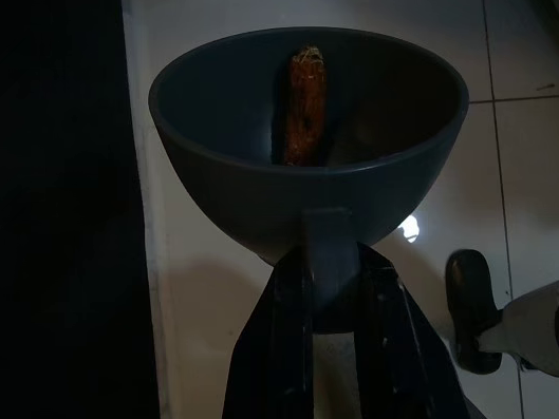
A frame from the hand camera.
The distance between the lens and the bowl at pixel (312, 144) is 18.5 centimetres.
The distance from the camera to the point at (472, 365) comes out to 63.6 centimetres.
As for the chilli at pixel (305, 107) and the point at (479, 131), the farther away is the point at (479, 131).
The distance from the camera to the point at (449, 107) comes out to 13.3 centimetres.
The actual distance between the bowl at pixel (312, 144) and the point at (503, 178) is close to 60.1 centimetres.
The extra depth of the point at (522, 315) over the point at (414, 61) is 29.1 centimetres.
